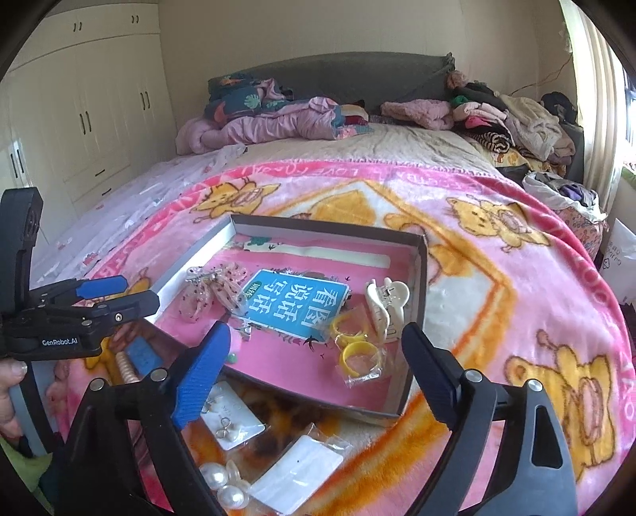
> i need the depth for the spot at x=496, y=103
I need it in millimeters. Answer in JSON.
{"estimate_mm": 1004}
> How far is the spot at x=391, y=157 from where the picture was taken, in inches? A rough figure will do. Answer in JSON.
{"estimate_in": 30}
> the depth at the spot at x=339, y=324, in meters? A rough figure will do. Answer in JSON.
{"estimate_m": 0.23}
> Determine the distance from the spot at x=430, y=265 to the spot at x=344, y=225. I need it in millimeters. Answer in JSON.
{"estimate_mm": 129}
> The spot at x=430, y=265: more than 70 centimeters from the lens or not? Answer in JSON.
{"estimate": false}
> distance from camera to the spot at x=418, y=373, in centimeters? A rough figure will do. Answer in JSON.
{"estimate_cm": 9}
